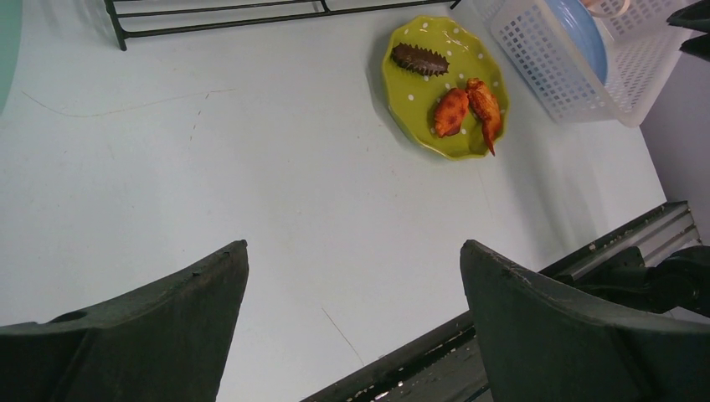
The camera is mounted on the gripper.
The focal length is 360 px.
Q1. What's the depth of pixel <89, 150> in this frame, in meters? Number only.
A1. 0.30

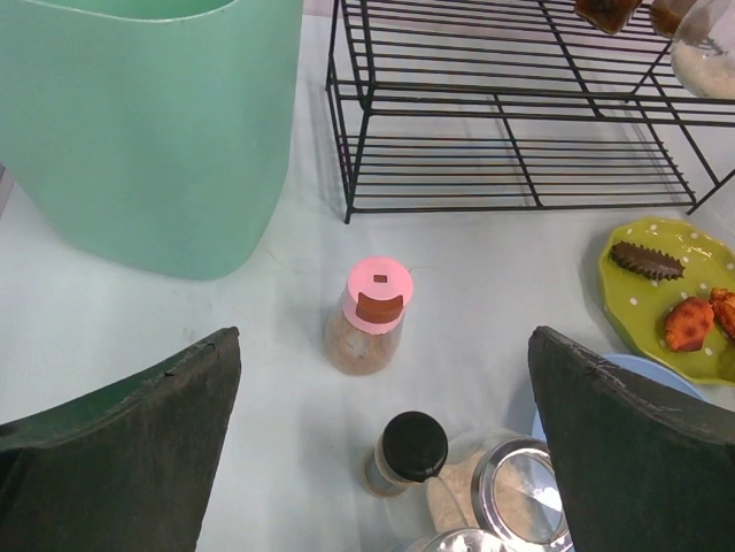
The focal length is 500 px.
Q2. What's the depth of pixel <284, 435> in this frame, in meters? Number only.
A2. 0.39

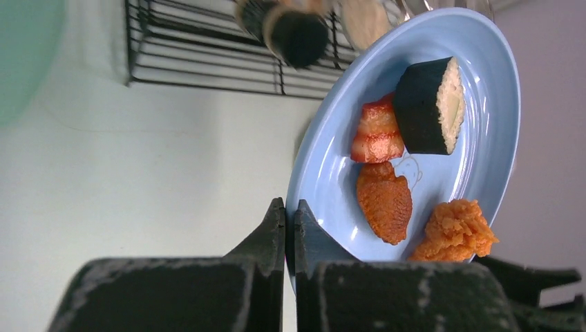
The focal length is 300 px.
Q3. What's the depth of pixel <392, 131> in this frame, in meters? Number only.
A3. 0.16

